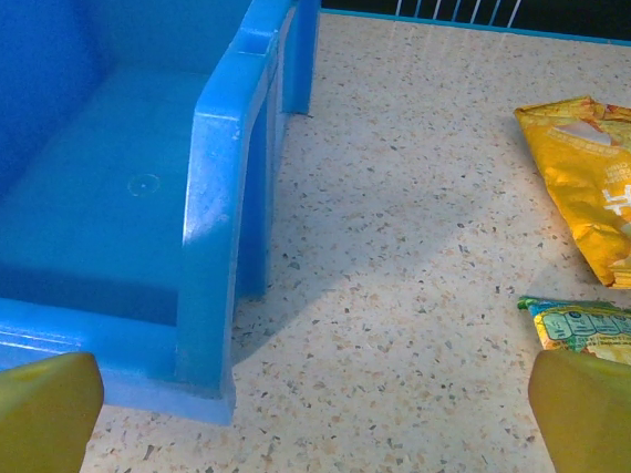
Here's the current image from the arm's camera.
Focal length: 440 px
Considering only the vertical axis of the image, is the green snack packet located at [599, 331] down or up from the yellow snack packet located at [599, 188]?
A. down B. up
A

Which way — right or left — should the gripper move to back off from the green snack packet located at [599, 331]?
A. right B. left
B

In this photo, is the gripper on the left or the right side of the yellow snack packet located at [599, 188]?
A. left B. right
A

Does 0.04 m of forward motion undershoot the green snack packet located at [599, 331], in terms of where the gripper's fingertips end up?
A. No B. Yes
B

